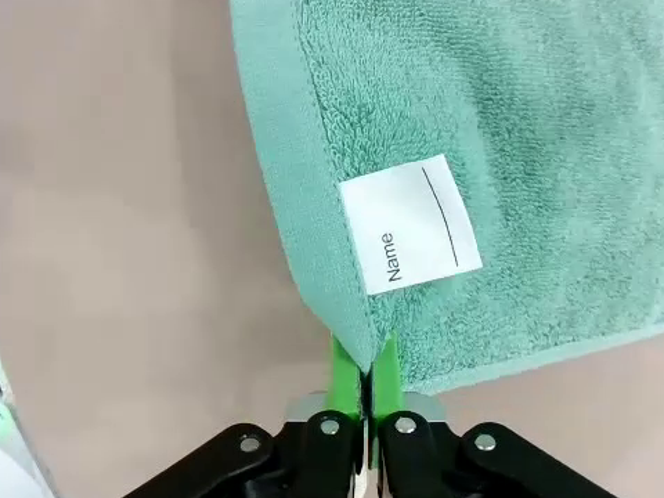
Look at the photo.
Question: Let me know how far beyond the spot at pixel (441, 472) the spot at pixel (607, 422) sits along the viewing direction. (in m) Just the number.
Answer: 0.140

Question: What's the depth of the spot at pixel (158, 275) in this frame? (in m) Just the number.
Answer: 0.187

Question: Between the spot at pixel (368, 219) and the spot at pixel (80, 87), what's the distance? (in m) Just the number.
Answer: 0.111

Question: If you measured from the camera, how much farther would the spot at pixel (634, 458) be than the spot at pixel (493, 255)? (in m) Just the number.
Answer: 0.090

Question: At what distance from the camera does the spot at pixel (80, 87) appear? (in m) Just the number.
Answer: 0.156

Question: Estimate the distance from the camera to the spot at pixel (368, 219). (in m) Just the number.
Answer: 0.148

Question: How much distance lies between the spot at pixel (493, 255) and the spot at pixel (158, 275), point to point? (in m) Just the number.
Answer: 0.124

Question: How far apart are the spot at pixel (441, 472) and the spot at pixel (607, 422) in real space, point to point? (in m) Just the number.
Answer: 0.196

